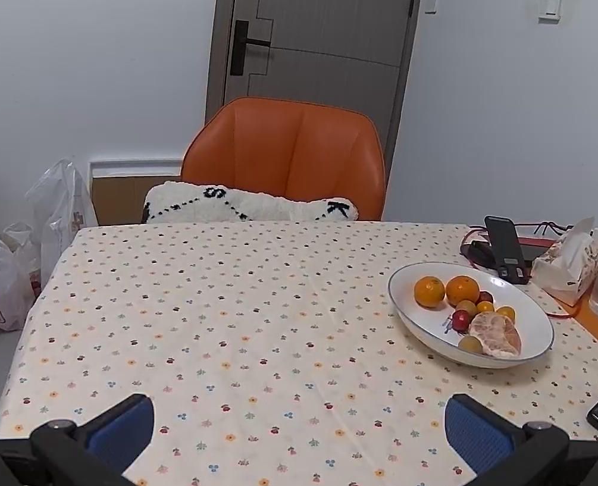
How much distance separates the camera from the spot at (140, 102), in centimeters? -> 168.7 centimeters
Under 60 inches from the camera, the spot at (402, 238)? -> Yes
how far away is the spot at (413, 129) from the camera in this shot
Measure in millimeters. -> 1911 millimeters
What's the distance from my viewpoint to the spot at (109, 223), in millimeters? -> 1754 millimeters
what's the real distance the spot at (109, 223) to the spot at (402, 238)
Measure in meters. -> 1.412 meters
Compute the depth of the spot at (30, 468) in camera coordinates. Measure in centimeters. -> 7.5 centimeters
